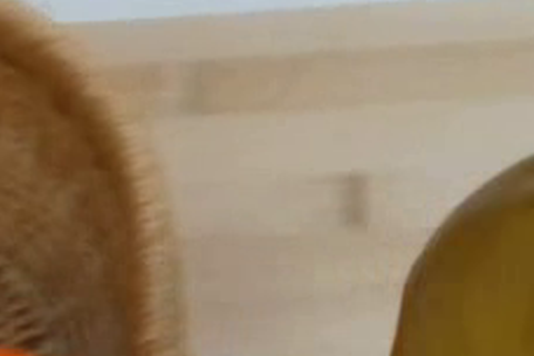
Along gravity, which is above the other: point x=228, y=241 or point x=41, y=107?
point x=41, y=107
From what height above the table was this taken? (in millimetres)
365
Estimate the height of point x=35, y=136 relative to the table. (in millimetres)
39
